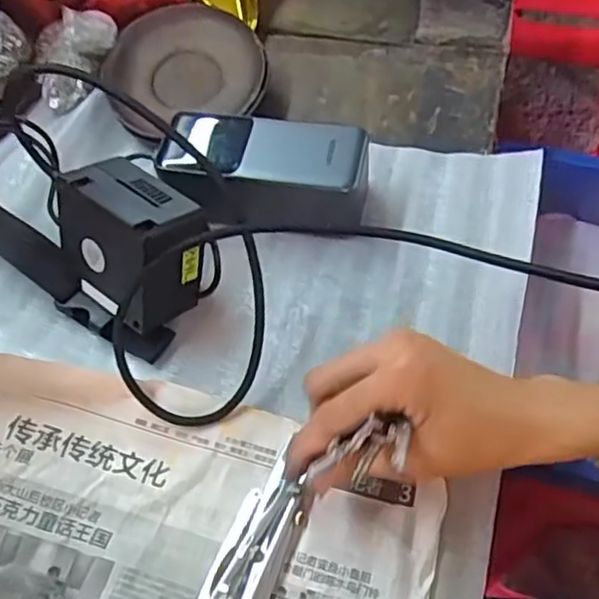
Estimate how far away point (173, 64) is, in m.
0.469
